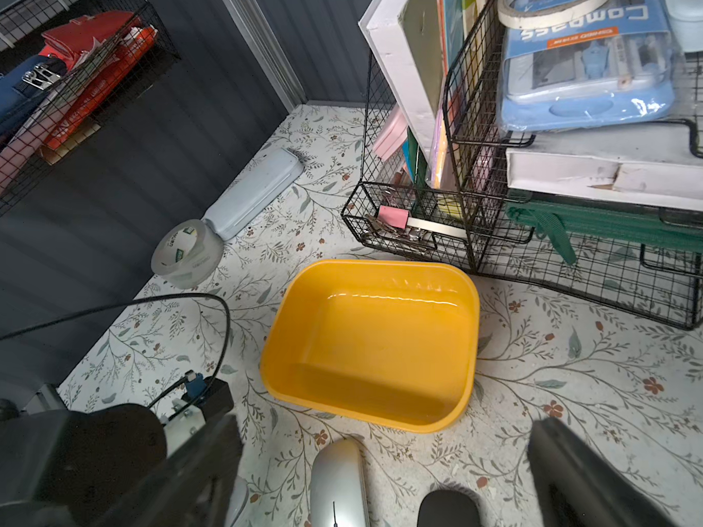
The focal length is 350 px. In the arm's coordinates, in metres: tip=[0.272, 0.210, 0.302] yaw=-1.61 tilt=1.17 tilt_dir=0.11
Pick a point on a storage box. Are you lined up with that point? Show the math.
Storage box: at (373, 346)
Spot straight below the gripper: (496, 507)
Gap right in the picture ≈ -0.122 m
Gap up in the picture ≈ 0.152 m
Picture right, in the arm's axes = (cos(yaw), sin(yaw)) = (cos(-1.61), sin(-1.61)) = (-0.039, -0.999)
Picture up, in the arm's axes = (-sin(yaw), cos(yaw)) = (0.999, -0.039)
Move = gap right × picture right + gap up × picture up = -0.122 × (-0.039, -0.999) + 0.152 × (0.999, -0.039) = (0.157, 0.116) m
Goal = tip + move = (0.272, 0.210) + (0.157, 0.116) = (0.429, 0.326) m
Length of the move = √(0.157² + 0.116²) = 0.195 m
Lined up (within 0.02 m)? 0.195 ≥ 0.02, so no
